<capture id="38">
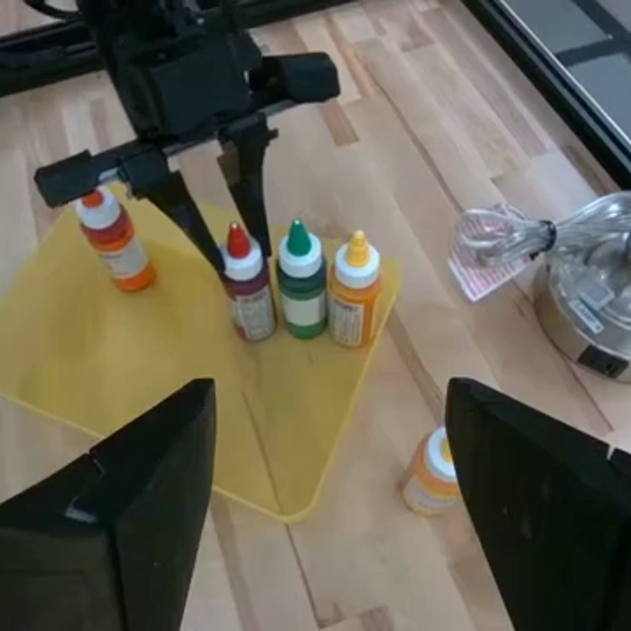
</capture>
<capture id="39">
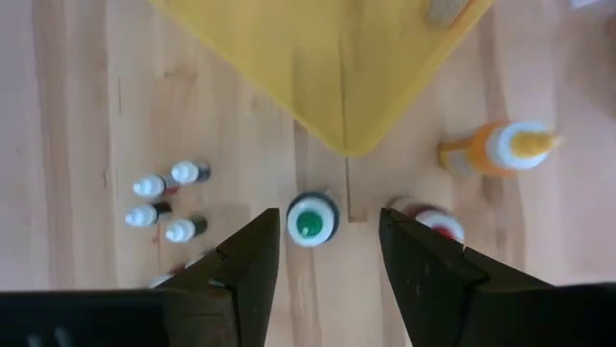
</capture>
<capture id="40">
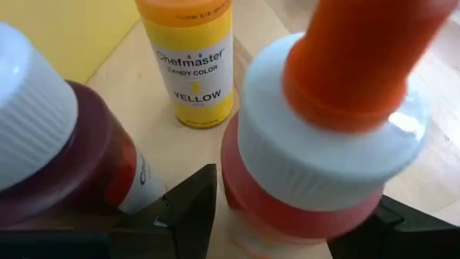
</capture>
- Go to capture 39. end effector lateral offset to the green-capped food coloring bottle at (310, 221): Left by 8mm
